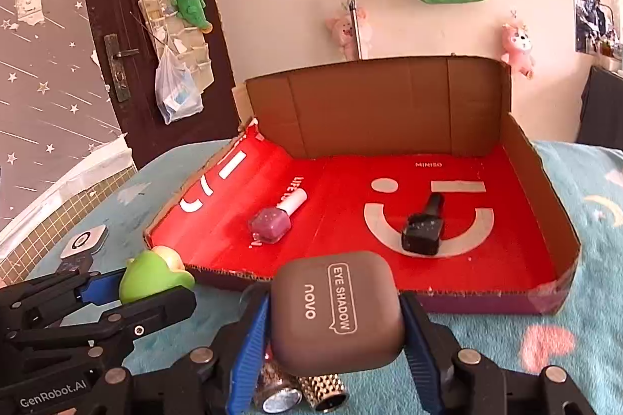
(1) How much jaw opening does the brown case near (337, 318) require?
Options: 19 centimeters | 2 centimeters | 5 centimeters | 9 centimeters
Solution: 5 centimeters
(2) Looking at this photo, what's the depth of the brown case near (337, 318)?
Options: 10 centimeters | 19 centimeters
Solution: 10 centimeters
